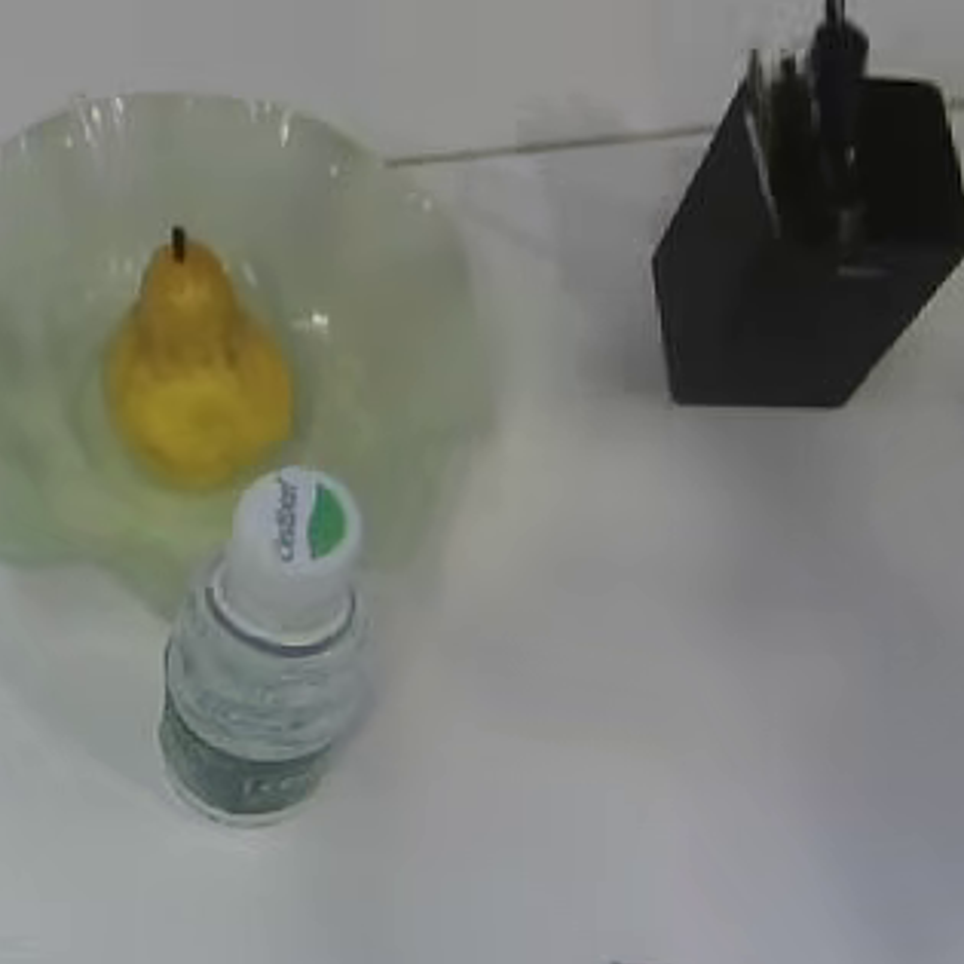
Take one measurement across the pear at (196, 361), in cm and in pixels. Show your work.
Physical size ≈ 6.3 cm
Endpoints: (111, 418), (257, 321)
Size in the image = √((257 − 111)² + (418 − 321)²) = 175 px
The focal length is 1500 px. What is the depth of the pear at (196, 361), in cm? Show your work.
Depth = focal length × physical size ÷ size in the image = 1500 × 6.3 ÷ 175 = 54.0 cm
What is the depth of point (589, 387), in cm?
61.5
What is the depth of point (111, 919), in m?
0.515
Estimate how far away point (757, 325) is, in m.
0.564
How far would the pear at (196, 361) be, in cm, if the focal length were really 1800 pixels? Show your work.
Depth = focal length × physical size ÷ size in the image = 1800 × 6.3 ÷ 175 = 64.8 cm
